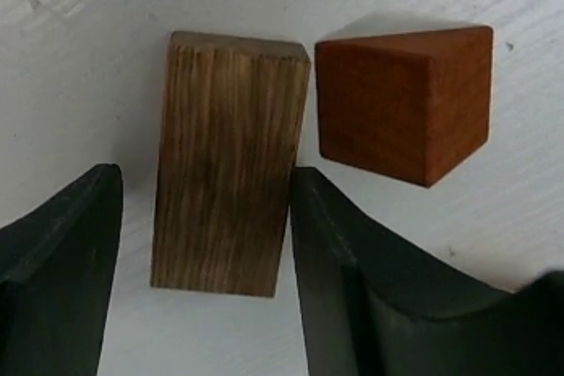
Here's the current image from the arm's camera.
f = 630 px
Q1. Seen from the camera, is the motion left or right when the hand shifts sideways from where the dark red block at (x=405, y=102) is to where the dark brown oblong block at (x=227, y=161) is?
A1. left

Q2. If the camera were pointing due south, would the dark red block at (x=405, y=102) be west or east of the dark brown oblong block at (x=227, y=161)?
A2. west

